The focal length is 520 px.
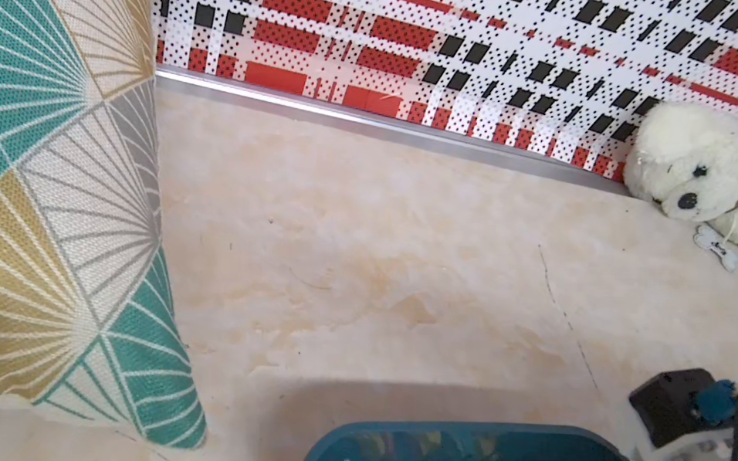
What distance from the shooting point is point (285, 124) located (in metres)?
0.536

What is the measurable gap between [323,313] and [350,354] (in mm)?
38

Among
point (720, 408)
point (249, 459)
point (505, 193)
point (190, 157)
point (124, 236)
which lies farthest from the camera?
point (505, 193)

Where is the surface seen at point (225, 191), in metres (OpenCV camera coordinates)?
(-0.128, -0.032, 0.454)

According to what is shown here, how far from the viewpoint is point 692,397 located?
30.2 centimetres

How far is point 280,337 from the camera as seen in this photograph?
392 millimetres

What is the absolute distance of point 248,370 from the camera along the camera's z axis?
363 millimetres

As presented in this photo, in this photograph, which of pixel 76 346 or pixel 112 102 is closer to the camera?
pixel 76 346

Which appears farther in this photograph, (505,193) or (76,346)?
(505,193)

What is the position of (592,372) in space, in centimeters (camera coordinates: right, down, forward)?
(19.3, 12.3, 51.3)

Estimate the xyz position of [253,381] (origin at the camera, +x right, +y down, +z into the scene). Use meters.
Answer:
(-0.083, 0.102, 0.359)

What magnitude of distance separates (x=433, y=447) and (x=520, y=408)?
13.8 cm

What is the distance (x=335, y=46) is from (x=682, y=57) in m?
0.366

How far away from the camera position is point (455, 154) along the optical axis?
624 millimetres

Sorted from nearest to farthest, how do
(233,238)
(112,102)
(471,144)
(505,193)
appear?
(112,102) < (233,238) < (505,193) < (471,144)

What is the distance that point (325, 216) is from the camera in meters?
0.487

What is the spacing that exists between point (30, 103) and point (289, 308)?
239 millimetres

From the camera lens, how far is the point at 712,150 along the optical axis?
0.670m

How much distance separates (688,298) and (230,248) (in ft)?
1.632

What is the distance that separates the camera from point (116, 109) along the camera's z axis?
0.887 feet

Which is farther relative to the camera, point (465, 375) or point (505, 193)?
point (505, 193)

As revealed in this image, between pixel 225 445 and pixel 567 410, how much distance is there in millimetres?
296

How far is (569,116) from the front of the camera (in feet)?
2.332
